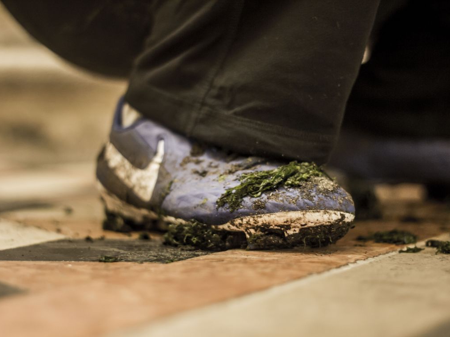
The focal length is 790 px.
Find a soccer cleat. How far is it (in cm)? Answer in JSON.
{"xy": [213, 193], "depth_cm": 84.9}
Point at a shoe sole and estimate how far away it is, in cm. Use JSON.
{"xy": [233, 229], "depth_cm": 83.8}
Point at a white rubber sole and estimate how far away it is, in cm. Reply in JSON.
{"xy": [237, 224], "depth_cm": 83.1}
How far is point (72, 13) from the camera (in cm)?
108.9
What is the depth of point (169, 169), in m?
0.904
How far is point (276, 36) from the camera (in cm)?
85.1
